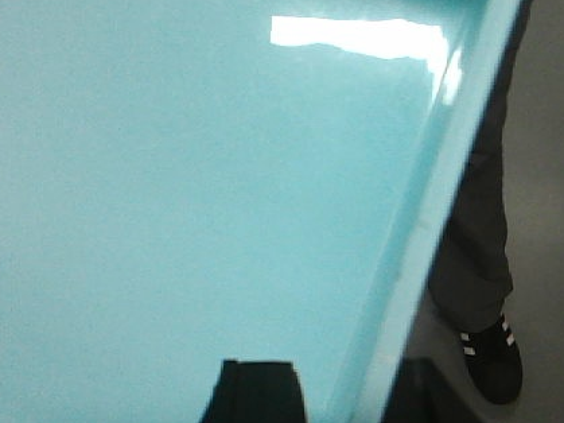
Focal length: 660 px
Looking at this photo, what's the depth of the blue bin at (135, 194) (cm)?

About 21.4 cm.

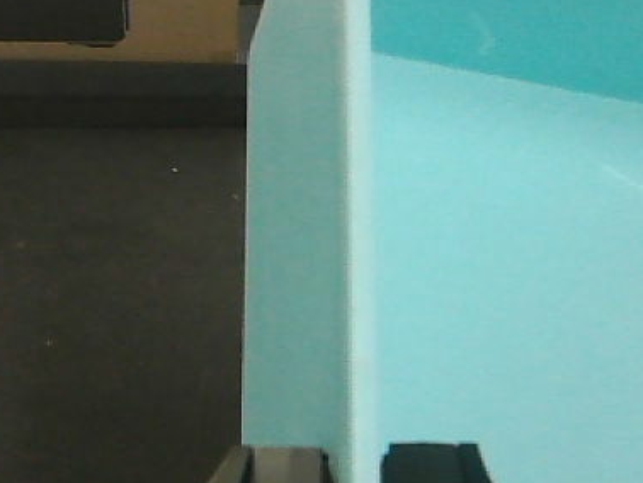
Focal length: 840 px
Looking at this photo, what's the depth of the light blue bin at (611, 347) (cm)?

About 23.4 cm.

